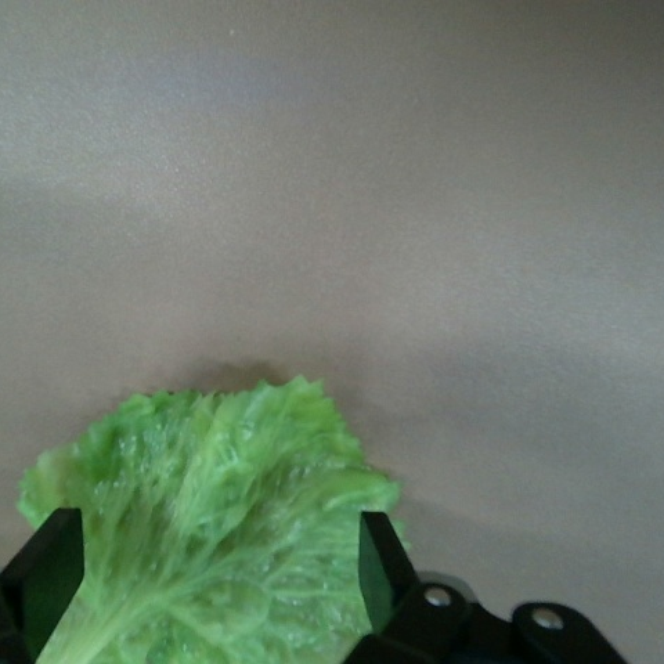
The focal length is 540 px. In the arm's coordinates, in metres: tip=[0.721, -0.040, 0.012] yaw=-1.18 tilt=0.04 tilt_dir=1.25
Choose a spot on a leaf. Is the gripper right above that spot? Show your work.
Leaf: at (215, 540)
Where the gripper would land: (225, 528)
Error right in the image ~ -0.003 m
Error up in the image ~ -0.002 m
Image right, in the arm's axes = (cos(yaw), sin(yaw)) = (cos(-1.18), sin(-1.18)) = (0.381, -0.925)
Image up, in the arm's axes = (-sin(yaw), cos(yaw)) = (0.925, 0.381)
Move = error right * image right + error up * image up = -0.003 * (0.381, -0.925) + (-0.002) * (0.925, 0.381) = (-0.003, 0.002) m
Goal = tip + move = (0.721, -0.040) + (-0.003, 0.002) = (0.718, -0.038) m
Distance to move = sqrt((-0.003)**2 + 0.002**2) = 0.004 m
Lined up (within 0.02 m)? 0.004 < 0.02, so yes
